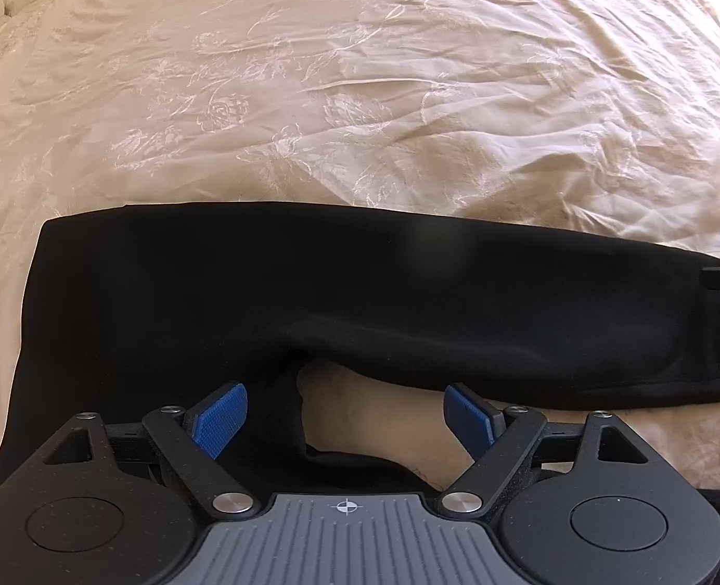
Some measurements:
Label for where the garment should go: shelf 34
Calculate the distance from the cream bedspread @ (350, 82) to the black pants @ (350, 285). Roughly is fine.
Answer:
around 200 mm
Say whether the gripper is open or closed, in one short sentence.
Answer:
The gripper is open.
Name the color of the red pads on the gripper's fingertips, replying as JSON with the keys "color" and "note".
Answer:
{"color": "blue", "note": "The fingertip pads are blue, not red."}
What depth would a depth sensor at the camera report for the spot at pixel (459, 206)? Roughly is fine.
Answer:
around 267 mm
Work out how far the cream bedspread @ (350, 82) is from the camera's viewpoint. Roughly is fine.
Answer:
around 317 mm
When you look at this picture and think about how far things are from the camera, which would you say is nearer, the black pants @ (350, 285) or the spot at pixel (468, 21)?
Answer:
the black pants @ (350, 285)
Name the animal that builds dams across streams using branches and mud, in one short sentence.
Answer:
The beaver builds dams across streams.
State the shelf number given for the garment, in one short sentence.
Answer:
The garment should go on shelf 34.
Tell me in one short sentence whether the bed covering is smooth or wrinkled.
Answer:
The bed covering is wrinkled.
